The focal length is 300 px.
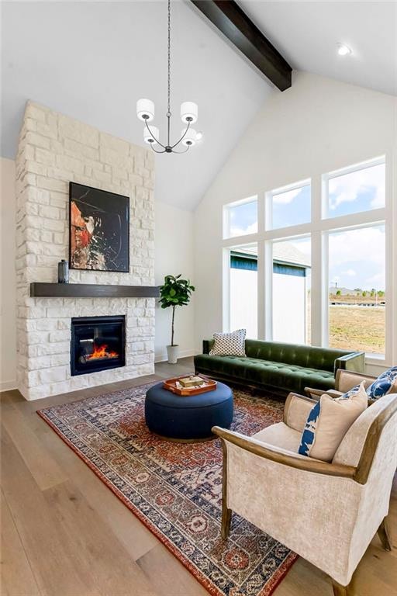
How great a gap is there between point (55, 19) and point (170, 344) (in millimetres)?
5176

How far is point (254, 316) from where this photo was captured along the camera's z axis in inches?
231

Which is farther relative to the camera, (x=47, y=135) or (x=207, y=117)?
(x=207, y=117)

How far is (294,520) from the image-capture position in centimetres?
134

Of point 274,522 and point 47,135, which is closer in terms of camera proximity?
point 274,522

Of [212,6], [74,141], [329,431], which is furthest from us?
[74,141]

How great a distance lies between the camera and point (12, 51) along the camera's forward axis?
338 centimetres

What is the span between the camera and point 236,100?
16.5 feet

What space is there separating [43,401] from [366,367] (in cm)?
440

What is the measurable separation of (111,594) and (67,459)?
1.32m

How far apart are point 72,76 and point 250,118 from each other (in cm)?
308

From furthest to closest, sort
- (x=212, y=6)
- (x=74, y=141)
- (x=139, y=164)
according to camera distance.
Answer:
(x=139, y=164)
(x=74, y=141)
(x=212, y=6)

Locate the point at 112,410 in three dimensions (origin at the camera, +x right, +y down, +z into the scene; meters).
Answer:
(-1.02, 1.33, 3.51)

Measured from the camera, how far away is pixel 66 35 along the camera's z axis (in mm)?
3467

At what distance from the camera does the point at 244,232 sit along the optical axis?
5918 millimetres

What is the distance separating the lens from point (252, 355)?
4.71 meters

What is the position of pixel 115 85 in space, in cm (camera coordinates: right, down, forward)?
(-115, -295, 414)

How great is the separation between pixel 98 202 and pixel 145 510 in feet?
13.1

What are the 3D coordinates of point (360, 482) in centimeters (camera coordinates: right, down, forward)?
(62, 71, 114)

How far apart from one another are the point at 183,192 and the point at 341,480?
5.89m

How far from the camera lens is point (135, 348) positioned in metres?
4.99

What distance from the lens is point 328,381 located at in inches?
132

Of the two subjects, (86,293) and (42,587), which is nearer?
(42,587)
